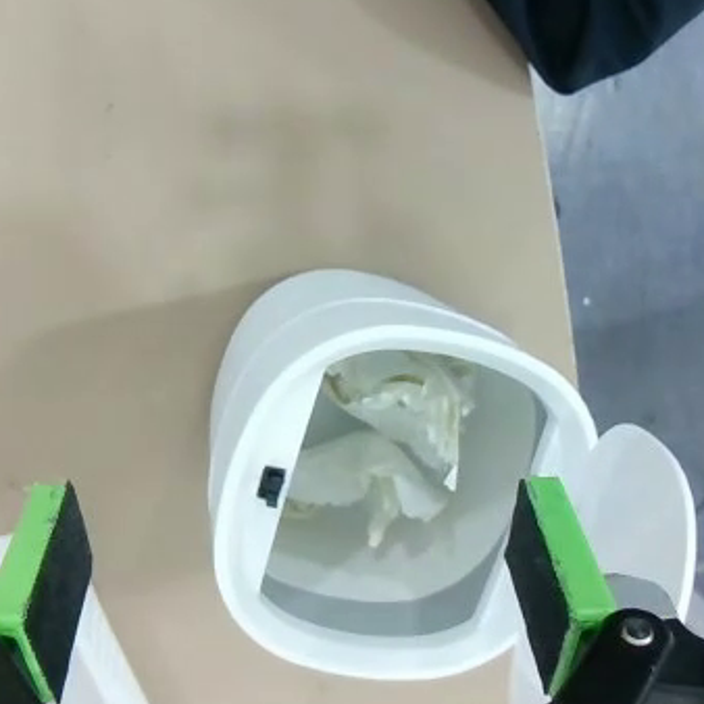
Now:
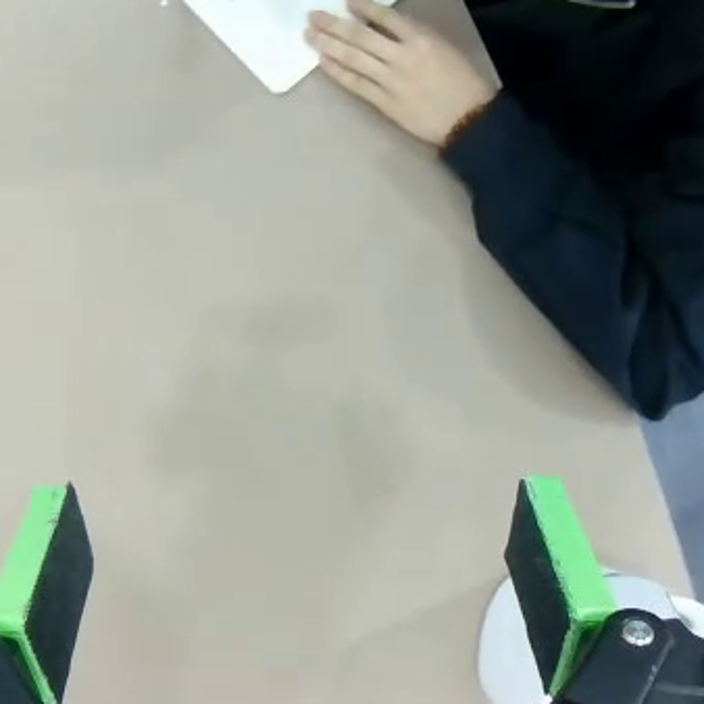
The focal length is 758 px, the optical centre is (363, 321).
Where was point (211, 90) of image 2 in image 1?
out of view
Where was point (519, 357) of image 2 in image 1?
out of view
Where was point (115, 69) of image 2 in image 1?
out of view
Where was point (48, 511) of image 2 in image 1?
on the gripper
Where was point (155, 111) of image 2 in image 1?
out of view
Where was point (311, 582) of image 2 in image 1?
out of view
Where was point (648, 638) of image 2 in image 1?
on the gripper
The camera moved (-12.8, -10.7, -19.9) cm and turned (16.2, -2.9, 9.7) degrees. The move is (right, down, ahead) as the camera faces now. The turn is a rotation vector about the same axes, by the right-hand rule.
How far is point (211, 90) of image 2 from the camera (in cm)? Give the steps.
In image 1: out of view, so can't triangulate
Depth ≈ 55.6 cm
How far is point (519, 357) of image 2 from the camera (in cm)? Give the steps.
In image 1: out of view, so can't triangulate
Depth ≈ 57.1 cm
